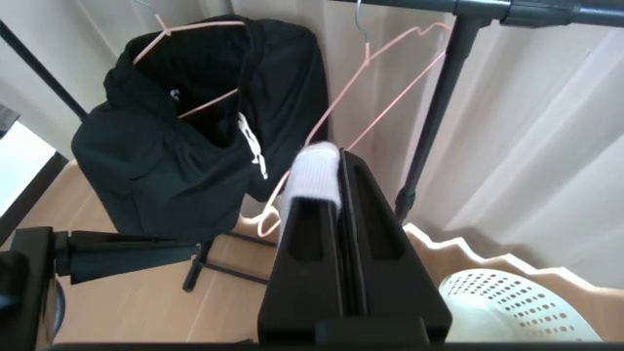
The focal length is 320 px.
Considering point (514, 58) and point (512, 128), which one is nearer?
point (514, 58)

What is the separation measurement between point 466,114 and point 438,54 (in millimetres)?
205

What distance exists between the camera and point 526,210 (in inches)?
36.78

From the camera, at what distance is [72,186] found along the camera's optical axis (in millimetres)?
1708

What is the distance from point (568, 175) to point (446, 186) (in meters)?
0.305

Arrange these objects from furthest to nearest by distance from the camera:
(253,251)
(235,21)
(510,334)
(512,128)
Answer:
(253,251) > (510,334) > (512,128) > (235,21)

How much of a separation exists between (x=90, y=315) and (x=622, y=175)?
6.053ft

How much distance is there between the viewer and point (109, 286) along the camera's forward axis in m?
1.373

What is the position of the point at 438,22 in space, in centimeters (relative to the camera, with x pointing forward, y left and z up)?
(52.2, -21.3, 25.5)

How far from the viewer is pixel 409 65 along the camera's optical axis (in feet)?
2.030

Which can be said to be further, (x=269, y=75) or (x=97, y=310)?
(x=97, y=310)

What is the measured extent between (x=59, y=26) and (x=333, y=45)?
0.753 m

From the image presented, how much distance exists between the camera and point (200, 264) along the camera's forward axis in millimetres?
1379

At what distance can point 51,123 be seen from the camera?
1.411 m

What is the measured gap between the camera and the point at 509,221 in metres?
1.022

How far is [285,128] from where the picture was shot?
2.083 feet

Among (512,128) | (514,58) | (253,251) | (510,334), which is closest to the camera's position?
(514,58)

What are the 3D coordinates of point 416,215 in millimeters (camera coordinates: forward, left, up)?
(1194, -404, -154)

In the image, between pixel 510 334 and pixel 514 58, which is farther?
pixel 510 334

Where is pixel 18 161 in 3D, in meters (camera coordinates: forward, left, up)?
(1.517, 1.434, 0.068)

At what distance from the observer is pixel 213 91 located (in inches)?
21.00

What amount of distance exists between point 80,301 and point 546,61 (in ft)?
5.865

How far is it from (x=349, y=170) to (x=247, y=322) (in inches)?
52.00
